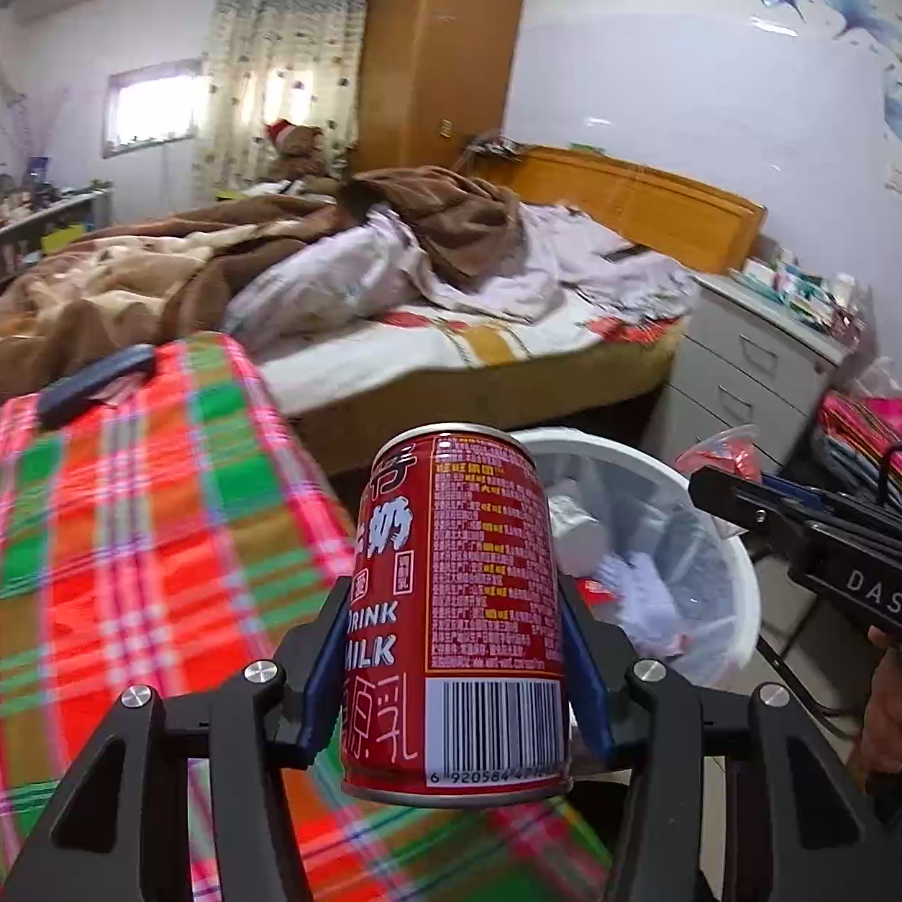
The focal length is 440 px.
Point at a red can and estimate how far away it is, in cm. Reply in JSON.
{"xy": [459, 615], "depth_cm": 8.4}
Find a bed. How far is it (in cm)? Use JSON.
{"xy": [463, 342], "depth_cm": 75.1}
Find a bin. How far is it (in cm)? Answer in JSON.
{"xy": [736, 565], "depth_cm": 26.8}
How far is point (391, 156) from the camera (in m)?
1.739
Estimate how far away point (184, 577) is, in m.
0.215
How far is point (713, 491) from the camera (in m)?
0.153
